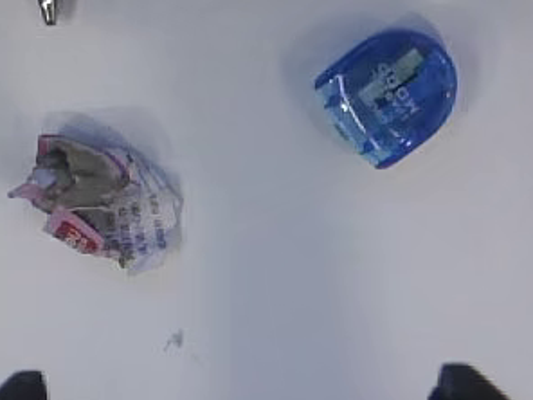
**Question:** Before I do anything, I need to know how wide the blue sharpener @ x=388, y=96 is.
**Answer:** 4 cm

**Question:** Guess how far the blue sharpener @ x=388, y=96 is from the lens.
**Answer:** 27 cm

